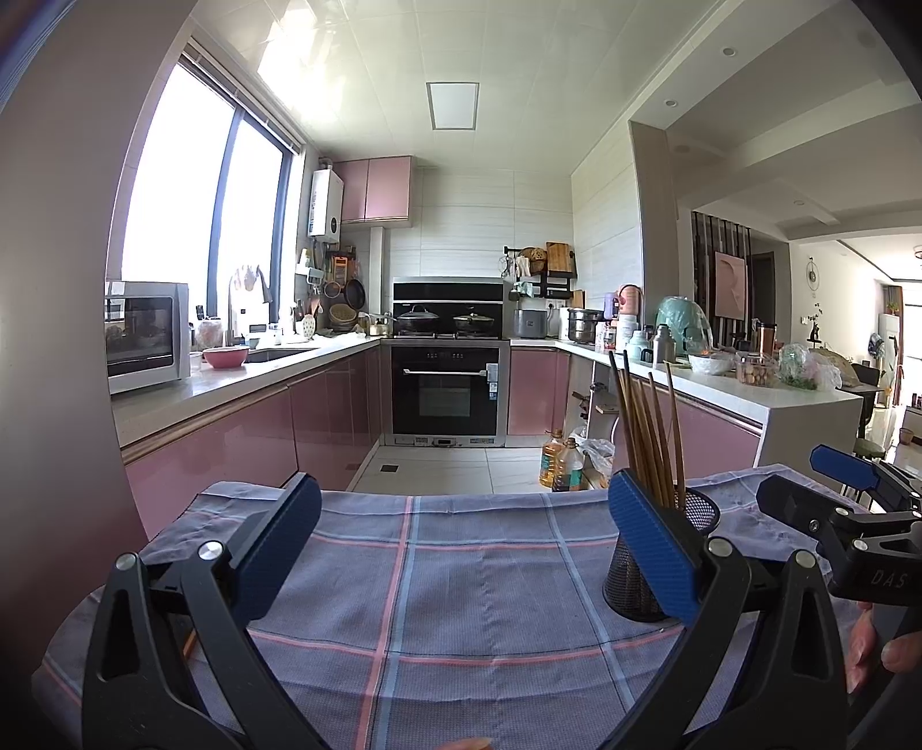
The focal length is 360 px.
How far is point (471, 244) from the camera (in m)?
2.895
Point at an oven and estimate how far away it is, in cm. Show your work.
Position in the image: (447, 393)
Opposite edges: (383, 391), (507, 393)
Apparent size = sqrt((507 - 383)^2 + (393 - 391)^2) = 124 px
Physical size: about 88.7 cm
Distance from the camera = focal length * physical size / apparent size = 360 * 88.7 / 124 = 257.5 cm
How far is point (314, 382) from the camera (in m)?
1.324
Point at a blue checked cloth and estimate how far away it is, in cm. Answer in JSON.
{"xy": [461, 577], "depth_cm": 29.6}
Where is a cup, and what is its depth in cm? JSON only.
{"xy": [628, 581], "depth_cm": 23.4}
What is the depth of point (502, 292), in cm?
283.6
